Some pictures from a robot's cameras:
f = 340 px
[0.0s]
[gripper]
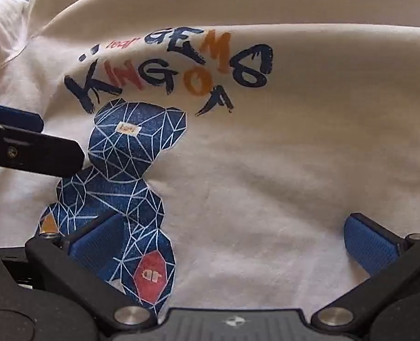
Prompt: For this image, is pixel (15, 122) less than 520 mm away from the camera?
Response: yep

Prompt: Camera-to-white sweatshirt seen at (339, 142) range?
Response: 154 mm

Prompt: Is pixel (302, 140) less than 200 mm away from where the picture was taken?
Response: yep

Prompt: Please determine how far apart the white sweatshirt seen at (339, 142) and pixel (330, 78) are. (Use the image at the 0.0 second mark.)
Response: 31 mm

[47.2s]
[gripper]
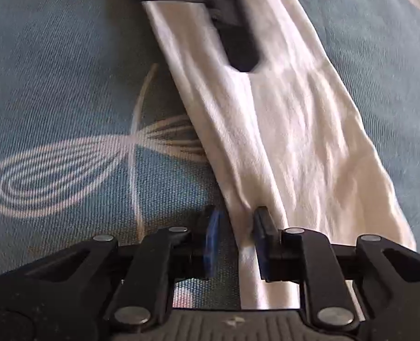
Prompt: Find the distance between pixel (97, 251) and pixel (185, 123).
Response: 105 mm

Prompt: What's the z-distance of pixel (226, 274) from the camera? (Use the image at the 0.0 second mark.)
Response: 155 mm

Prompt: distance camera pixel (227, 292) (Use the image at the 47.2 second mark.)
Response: 151 mm

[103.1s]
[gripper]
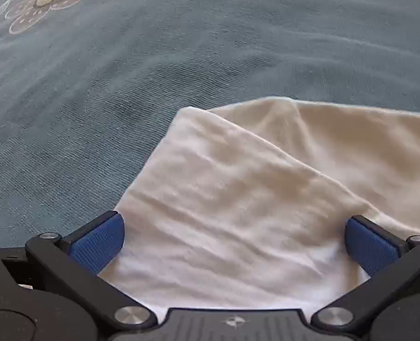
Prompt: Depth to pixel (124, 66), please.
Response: 256 mm

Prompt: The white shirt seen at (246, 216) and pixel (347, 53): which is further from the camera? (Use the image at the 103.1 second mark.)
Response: pixel (347, 53)

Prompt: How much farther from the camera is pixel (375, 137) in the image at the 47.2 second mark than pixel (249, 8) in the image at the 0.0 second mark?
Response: 33 mm

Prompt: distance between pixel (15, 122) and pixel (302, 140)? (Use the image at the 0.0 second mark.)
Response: 204 mm

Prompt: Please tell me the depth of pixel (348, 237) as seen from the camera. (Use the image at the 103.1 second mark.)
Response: 134 mm

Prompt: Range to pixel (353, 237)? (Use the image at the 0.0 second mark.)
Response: 128 mm

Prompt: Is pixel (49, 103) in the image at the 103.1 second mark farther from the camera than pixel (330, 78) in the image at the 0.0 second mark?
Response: yep

